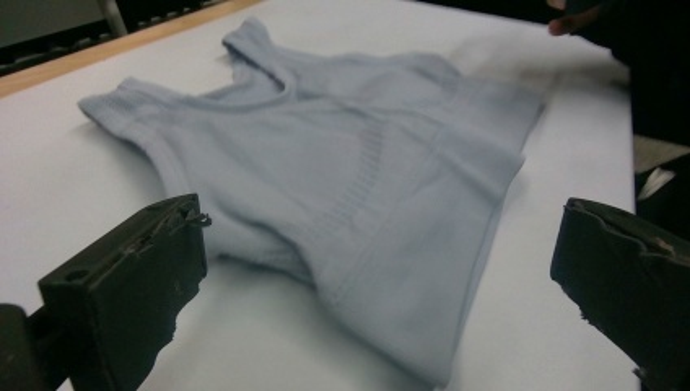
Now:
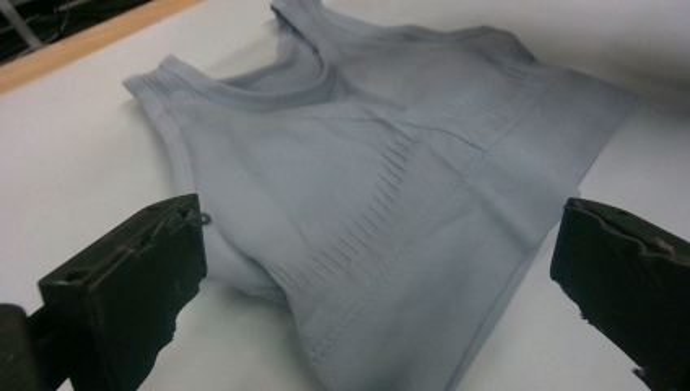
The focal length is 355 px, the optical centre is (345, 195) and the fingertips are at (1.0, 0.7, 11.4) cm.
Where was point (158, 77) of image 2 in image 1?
[119, 95]
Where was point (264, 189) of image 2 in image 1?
[255, 171]
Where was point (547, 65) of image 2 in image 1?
[471, 77]
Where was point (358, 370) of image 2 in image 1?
[381, 308]
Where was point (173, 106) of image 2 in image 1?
[143, 115]
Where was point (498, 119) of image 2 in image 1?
[446, 111]
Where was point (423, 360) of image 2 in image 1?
[434, 297]
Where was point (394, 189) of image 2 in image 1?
[376, 161]
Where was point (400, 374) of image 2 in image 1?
[417, 310]
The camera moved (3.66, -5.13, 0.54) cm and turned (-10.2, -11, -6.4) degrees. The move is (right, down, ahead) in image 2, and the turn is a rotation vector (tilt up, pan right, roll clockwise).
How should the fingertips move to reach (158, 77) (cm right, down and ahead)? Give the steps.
Same point in image 1: (119, 95)
Lens distortion: small
With the camera's turn undone = (119, 95) rotated by (10.2, 11, 6.4) degrees = (208, 15)
Shift in y = 15 - 77 = -62 px
Pixels from centre = 15 - 195 = -180 px
Depth = (focal length * move down - pixels from centre * move ahead) / shift = (355 * (-5.13) - (-180) * 0.54) / (-62) = (-1821.15 - (-97.2)) / (-62) = -1723.95 / (-62) = 27.8 cm
Right of the camera = (x - centre x) * depth / focal length = (158 - 345) * 27.8 / 355 = -14.6 cm
Down from the camera = (y - centre y) * depth / focal length = (77 - 195) * 27.8 / 355 = -9.2 cm
Offset = (right, down, depth) - fingertips = (-14.6, -9.2, 27.8) - (1.0, 0.7, 11.4) = (-15.6, -9.9, 16.4) cm
Between the fingers? no
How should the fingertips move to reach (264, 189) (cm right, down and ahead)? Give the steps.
Same point in image 1: (255, 171)
Lens distortion: small
With the camera's turn undone = (255, 171) rotated by (10.2, 11, 6.4) degrees = (330, 101)
Shift in y = 101 - 189 = -88 px
Pixels from centre = 101 - 195 = -94 px
Depth = (focal length * move down - pixels from centre * move ahead) / shift = (355 * (-5.13) - (-94) * 0.54) / (-88) = (-1821.15 - (-50.76)) / (-88) = -1770.39 / (-88) = 20.1 cm
Right of the camera = (x - centre x) * depth / focal length = (264 - 345) * 20.1 / 355 = -4.6 cm
Down from the camera = (y - centre y) * depth / focal length = (189 - 195) * 20.1 / 355 = -0.3 cm
Offset = (right, down, depth) - fingertips = (-4.6, -0.3, 20.1) - (1.0, 0.7, 11.4) = (-5.6, -1.0, 8.7) cm
Between the fingers? no
